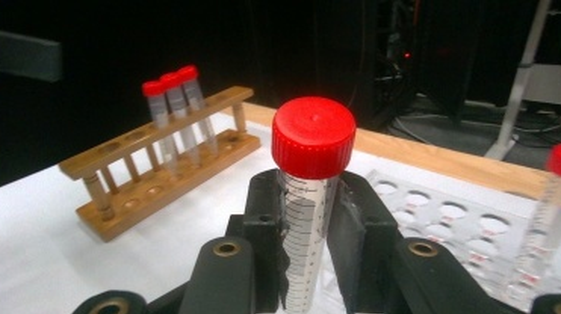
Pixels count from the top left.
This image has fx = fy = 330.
Question: For the red screw cap at pixel (x=315, y=124) to reach the location of the wooden tube rack at pixel (x=118, y=207), what distances along the camera's left/right, up/down and forward/back are needed? Report lengths in cm. Positive means right and down and forward.
Answer: (-18.0, 4.1, 29.7)

Question: Is the red screw cap at pixel (x=315, y=124) narrow enough for fingers limited to a 3.1 centimetres opening?
Answer: yes

